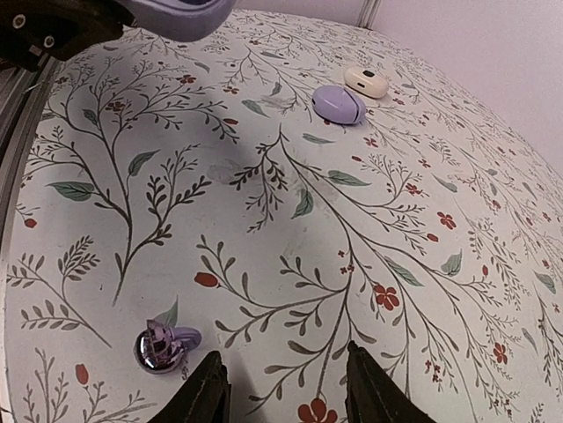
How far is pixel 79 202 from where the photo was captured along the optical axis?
0.457ft

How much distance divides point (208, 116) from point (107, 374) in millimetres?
186

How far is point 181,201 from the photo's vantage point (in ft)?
0.517

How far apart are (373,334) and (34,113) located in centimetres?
28.9

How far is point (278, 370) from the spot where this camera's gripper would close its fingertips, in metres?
0.022

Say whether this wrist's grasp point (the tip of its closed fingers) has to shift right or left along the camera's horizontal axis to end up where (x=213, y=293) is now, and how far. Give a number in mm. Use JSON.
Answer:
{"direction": "left", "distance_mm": 32}

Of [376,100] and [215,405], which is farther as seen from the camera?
[376,100]

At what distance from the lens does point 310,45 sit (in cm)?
41.2

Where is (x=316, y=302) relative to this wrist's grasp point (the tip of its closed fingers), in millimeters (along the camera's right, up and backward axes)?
(14, 9, -43)

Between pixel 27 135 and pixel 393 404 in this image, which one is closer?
pixel 393 404

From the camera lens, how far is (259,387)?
10.4cm

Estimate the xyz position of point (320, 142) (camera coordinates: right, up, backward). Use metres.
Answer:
(0.029, 0.052, -0.228)

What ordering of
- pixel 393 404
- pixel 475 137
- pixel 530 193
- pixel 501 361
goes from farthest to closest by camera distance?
pixel 475 137 > pixel 530 193 > pixel 501 361 > pixel 393 404

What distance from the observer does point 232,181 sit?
17.7 centimetres

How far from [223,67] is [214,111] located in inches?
3.75

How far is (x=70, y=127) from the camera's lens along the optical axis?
0.177 metres

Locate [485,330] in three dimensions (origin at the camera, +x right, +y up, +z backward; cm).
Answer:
(12.2, -7.3, -14.3)

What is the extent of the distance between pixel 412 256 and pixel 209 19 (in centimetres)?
16.2

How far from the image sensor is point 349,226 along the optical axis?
17.4 cm

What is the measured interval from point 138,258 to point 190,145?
0.297ft

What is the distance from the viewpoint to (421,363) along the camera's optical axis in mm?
123

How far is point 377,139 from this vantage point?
255mm

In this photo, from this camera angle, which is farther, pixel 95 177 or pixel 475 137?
pixel 475 137

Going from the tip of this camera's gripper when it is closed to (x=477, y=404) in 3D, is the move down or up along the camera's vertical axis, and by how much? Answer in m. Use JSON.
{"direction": "down", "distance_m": 0.049}

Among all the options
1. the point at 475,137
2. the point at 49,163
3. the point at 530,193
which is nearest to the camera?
the point at 49,163

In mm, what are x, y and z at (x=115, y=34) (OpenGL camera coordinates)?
(-56, 58, -77)

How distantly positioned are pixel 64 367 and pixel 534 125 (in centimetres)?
68.7
